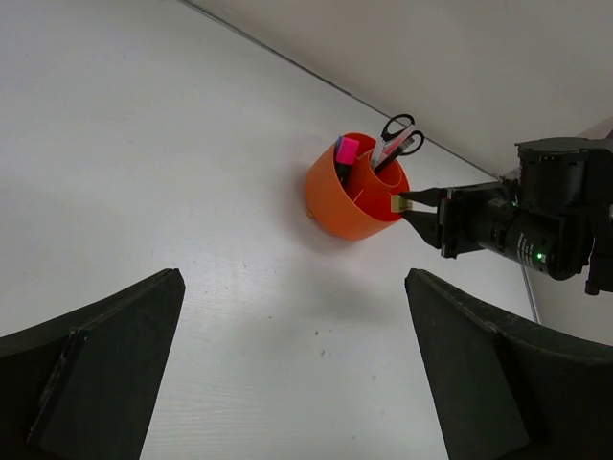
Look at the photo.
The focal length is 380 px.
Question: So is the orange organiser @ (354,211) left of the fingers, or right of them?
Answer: right

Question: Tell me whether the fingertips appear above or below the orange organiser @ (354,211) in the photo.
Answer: below

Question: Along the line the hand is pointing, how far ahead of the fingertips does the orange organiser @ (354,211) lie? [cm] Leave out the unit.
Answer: 25.9

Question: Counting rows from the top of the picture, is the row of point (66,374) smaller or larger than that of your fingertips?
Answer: larger

